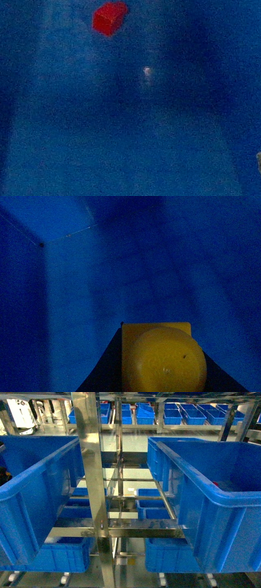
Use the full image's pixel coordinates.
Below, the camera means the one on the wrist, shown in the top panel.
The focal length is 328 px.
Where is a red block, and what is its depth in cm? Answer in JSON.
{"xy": [110, 17], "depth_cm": 48.0}
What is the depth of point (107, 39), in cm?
49.5
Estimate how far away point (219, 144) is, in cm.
39.5
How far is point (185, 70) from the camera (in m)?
0.474
